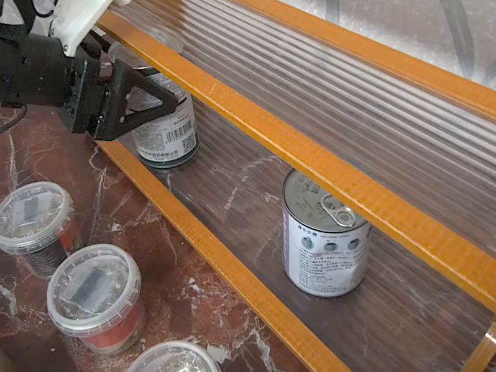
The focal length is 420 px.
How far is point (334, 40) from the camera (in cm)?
36.6
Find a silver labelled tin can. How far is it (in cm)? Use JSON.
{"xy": [326, 233], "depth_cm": 30.4}
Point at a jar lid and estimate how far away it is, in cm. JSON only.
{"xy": [32, 212], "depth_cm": 38.8}
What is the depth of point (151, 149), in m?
0.461
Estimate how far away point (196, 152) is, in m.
0.510
